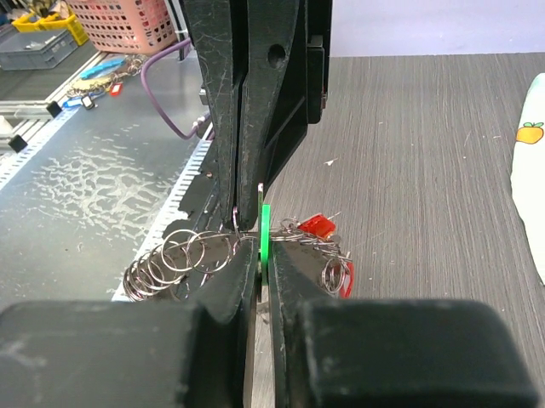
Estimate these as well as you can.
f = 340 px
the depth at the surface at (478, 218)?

Looks like 40.6 cm.

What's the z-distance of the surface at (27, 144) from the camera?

The depth is 67.2 cm.

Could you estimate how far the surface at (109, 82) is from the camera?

I'd say 77.7 cm.

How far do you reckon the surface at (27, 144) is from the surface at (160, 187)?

Around 36.2 cm.

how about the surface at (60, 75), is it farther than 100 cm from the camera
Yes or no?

yes

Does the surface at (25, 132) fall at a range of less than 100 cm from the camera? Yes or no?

yes

